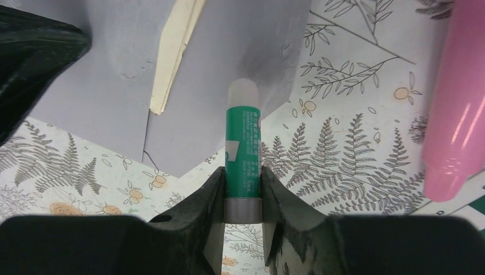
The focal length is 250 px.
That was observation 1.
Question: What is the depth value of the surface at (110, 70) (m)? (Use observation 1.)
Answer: 0.165m

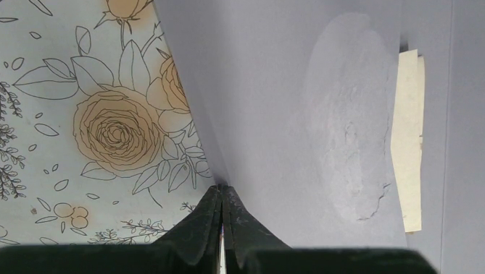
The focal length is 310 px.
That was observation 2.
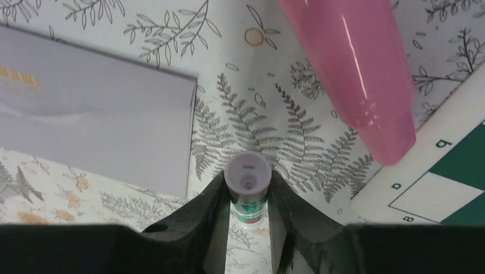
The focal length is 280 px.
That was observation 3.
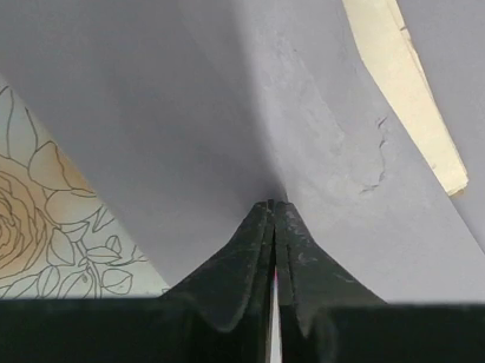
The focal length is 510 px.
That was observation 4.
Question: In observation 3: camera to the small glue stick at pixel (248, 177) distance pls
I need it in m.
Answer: 0.129m

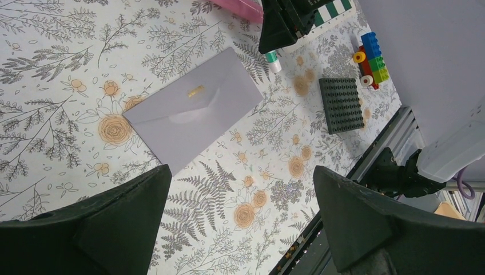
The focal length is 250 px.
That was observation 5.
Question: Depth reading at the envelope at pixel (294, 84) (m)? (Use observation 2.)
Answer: 0.133m

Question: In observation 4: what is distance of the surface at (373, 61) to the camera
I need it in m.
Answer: 0.139m

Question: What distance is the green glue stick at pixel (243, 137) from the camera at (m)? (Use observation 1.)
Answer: 0.128m

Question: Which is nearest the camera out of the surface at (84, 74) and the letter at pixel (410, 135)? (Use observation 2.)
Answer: the surface at (84, 74)

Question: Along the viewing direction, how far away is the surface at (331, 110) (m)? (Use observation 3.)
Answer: 0.142m

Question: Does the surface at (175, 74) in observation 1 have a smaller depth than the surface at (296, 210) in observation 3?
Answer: no

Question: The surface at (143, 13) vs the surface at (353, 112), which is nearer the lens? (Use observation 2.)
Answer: the surface at (143, 13)

